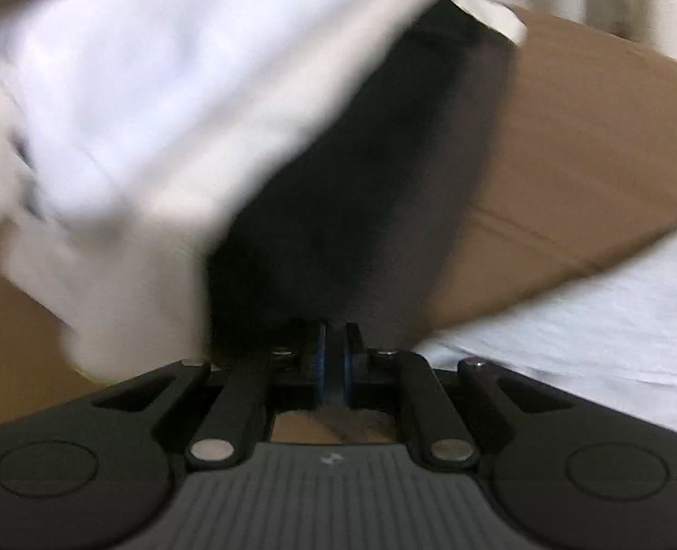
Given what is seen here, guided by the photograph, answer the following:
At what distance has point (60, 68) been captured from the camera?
176mm

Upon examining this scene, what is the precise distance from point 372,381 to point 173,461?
54mm

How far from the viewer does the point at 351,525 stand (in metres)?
0.05

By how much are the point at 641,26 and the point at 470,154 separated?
565 millimetres

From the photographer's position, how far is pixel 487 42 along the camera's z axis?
11.64 inches

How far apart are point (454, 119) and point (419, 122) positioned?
1.51 inches

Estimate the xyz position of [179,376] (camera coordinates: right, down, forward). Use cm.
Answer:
(-3.7, 2.4, 8.9)

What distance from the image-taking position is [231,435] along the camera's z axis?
2.75 inches

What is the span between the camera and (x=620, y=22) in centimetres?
48.2

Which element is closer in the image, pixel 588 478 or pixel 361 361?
pixel 588 478

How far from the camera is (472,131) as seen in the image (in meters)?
0.27

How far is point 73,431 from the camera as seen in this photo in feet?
0.20

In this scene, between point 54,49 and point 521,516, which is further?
point 54,49

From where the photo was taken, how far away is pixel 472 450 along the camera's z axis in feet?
0.21

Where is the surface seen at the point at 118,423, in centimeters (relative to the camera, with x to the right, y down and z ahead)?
(-4.2, 2.9, 6.7)

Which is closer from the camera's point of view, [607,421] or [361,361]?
[607,421]

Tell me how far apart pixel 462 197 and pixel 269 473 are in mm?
226
